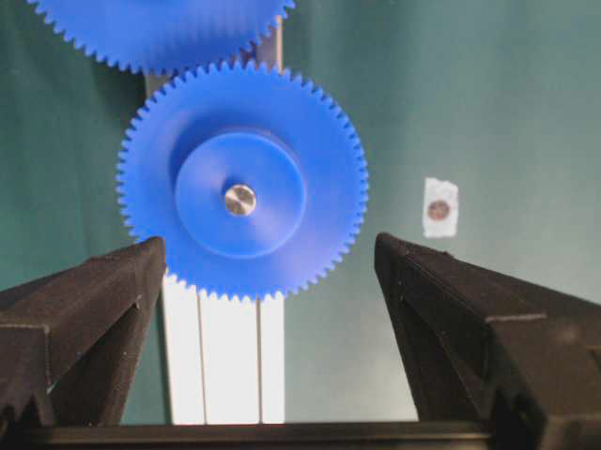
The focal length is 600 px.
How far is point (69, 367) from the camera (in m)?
0.104
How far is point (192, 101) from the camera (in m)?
0.227
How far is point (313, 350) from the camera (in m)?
0.347
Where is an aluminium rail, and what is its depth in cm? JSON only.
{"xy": [226, 356], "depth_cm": 32.2}
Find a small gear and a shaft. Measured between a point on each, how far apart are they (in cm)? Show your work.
Small gear: at (241, 178), depth ≈ 22.8 cm
Shaft: at (239, 198), depth ≈ 22.8 cm
Offset in the image plane ≈ 0.8 cm
Depth offset = 22.8 − 22.8 = 0.0 cm
Distance = √(offset in the image plane² + depth offset²) = √(0.8² + 0.0²) = 0.8 cm
